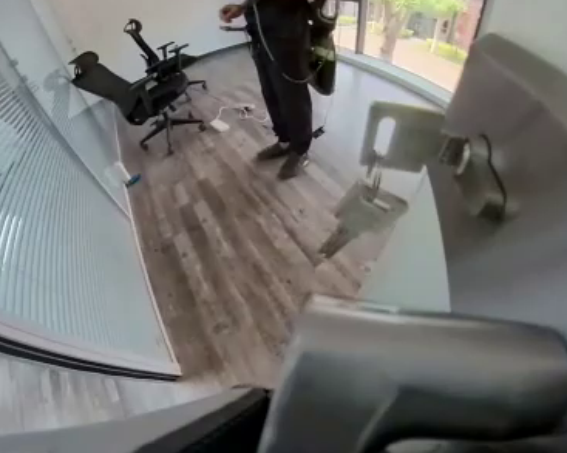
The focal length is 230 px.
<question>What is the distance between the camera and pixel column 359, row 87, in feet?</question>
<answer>That's 8.1 ft.</answer>
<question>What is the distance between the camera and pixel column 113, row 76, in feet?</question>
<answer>That's 5.2 ft.</answer>
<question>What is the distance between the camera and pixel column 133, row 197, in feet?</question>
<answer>That's 5.3 ft.</answer>
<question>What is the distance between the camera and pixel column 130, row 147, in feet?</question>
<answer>That's 6.9 ft.</answer>
